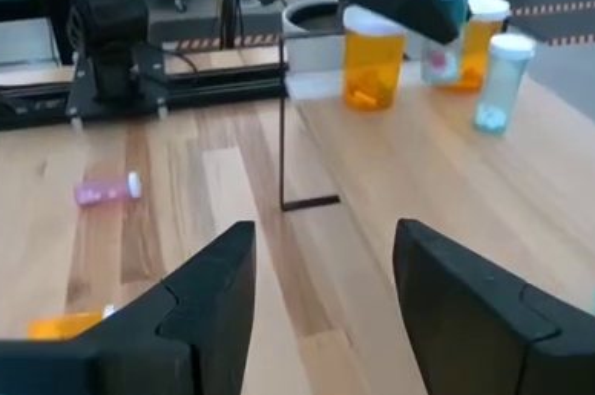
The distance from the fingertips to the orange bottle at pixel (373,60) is 0.25m.
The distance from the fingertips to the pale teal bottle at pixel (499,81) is 0.26m.
